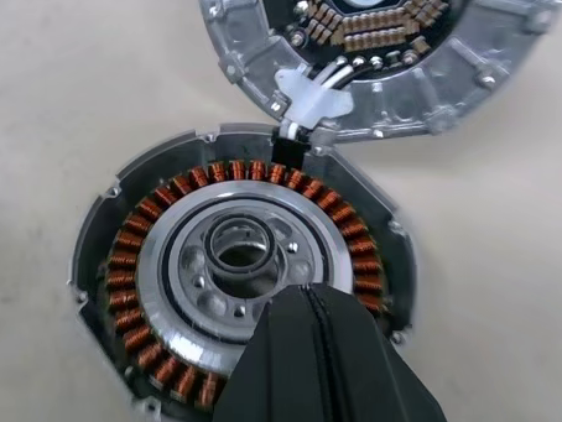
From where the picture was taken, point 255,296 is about 13.4 centimetres away.
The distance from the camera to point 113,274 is 13.3 centimetres.
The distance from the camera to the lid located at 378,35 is 14.2 centimetres.
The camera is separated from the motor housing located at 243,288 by 13.6 centimetres.
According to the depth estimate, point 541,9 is 12.9 centimetres from the camera.
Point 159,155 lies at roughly 14.7 centimetres from the camera.
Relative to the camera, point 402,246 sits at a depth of 14.2 centimetres.
